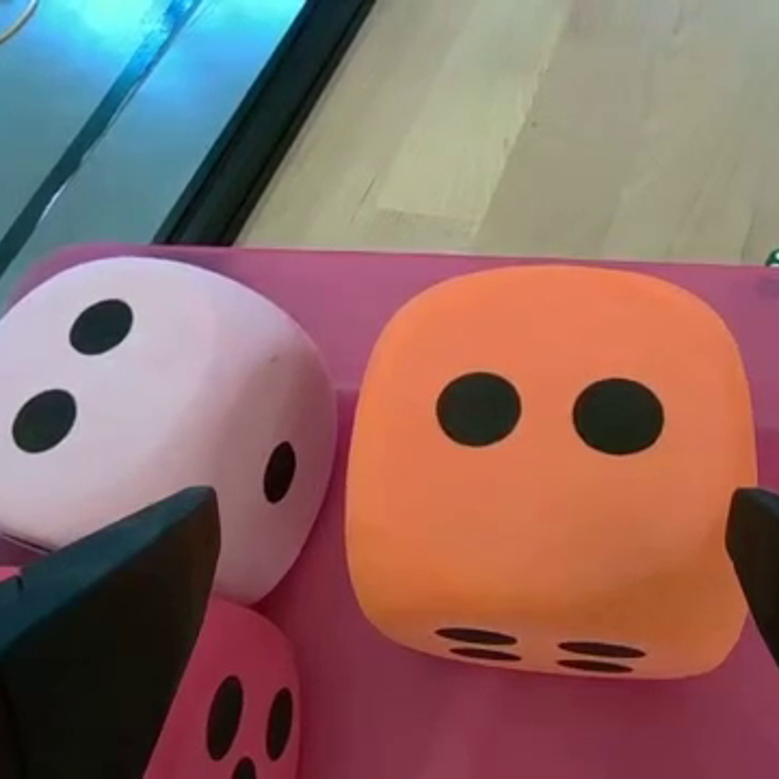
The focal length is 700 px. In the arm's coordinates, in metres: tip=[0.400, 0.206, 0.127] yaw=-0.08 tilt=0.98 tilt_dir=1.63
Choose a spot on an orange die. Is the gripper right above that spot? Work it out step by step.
Orange die: pixel (550, 496)
Going straight down, the gripper lands at: (483, 573)
Offset right in the picture ≈ 0.013 m
Offset up in the picture ≈ 0.013 m
Picture right, in the arm's axes = (cos(yaw), sin(yaw)) = (cos(-0.08), sin(-0.08)) = (0.997, -0.080)
Picture up, in the arm's axes = (-sin(yaw), cos(yaw)) = (0.080, 0.997)
Move = offset right × picture right + offset up × picture up = 0.013 × (0.997, -0.080) + 0.013 × (0.080, 0.997) = (0.014, 0.012) m
New position = tip + move = (0.400, 0.206) + (0.014, 0.012) = (0.414, 0.218) m
Length of the move = √(0.014² + 0.012²) = 0.018 m
Lined up (within 0.02 m)? 0.018 < 0.02, so yes
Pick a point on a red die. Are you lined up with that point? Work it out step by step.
Red die: pixel (223, 691)
Going straight down, the gripper lands at: (483, 573)
Offset right in the picture ≈ -0.060 m
Offset up in the picture ≈ -0.013 m
Picture right, in the arm's axes = (cos(yaw), sin(yaw)) = (cos(-0.08), sin(-0.08)) = (0.997, -0.080)
Picture up, in the arm's axes = (-sin(yaw), cos(yaw)) = (0.080, 0.997)
Move = offset right × picture right + offset up × picture up = -0.060 × (0.997, -0.080) + (-0.013) × (0.080, 0.997) = (-0.061, -0.008) m
New position = tip + move = (0.400, 0.206) + (-0.061, -0.008) = (0.339, 0.198) m
Length of the move = √((-0.061)² + (-0.008)²) = 0.062 m
Lined up (within 0.02 m)? 0.062 ≥ 0.02, so no
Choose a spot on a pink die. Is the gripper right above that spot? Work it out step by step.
Pink die: pixel (124, 418)
Going straight down, the gripper lands at: (483, 573)
Offset right in the picture ≈ -0.081 m
Offset up in the picture ≈ 0.043 m
Picture right, in the arm's axes = (cos(yaw), sin(yaw)) = (cos(-0.08), sin(-0.08)) = (0.997, -0.080)
Picture up, in the arm's axes = (-sin(yaw), cos(yaw)) = (0.080, 0.997)
Move = offset right × picture right + offset up × picture up = -0.081 × (0.997, -0.080) + 0.043 × (0.080, 0.997) = (-0.077, 0.049) m
New position = tip + move = (0.400, 0.206) + (-0.077, 0.049) = (0.323, 0.255) m
Length of the move = √((-0.077)² + 0.049²) = 0.091 m
Lined up (within 0.02 m)? 0.091 ≥ 0.02, so no
